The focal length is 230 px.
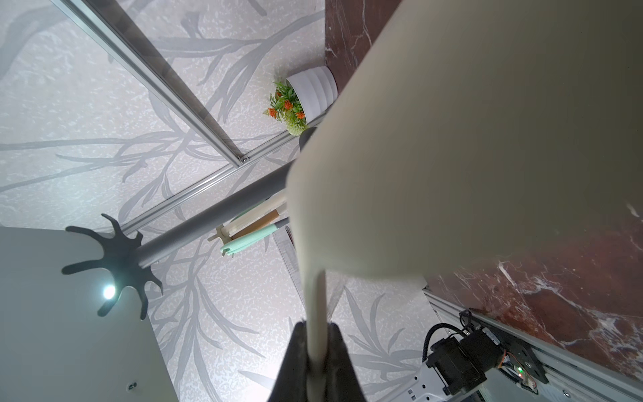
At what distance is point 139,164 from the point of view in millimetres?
657

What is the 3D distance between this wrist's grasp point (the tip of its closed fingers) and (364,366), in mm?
861

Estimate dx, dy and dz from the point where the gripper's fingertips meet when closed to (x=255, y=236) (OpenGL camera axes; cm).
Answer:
(-11.1, -0.8, -32.9)

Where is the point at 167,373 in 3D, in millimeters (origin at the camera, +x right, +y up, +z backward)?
(-522, -570, -808)

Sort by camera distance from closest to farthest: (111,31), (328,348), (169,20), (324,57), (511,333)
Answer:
(328,348) → (111,31) → (169,20) → (511,333) → (324,57)

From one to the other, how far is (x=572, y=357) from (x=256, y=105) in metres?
0.821

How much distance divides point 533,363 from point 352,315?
1.647 ft

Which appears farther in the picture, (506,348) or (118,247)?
(506,348)

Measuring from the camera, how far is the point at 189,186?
88.7cm

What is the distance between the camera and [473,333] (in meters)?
0.500

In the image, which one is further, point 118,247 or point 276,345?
point 276,345

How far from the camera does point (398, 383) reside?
0.773m

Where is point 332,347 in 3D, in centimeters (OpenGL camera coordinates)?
(0.6, -4.6, -7.6)

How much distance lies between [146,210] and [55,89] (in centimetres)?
55.1

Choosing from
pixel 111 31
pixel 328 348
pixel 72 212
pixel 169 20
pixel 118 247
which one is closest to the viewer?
pixel 328 348

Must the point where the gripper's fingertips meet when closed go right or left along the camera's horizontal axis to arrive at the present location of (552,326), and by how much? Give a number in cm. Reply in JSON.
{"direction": "right", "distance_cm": 34.8}

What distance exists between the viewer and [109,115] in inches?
19.24

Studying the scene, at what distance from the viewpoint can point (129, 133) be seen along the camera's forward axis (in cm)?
55.3

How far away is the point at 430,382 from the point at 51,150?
3.043 ft

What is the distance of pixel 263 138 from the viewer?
86.7cm

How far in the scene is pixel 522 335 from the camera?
0.404 m

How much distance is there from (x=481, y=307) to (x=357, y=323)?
42.6 centimetres

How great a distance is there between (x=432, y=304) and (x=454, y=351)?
334 millimetres

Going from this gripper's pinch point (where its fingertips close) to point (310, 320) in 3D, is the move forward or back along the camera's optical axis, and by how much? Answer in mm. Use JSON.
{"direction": "back", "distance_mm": 19}

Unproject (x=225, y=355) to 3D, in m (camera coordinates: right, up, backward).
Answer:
(-0.319, -0.513, -0.813)

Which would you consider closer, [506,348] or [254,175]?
[506,348]

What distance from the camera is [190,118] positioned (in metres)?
0.560
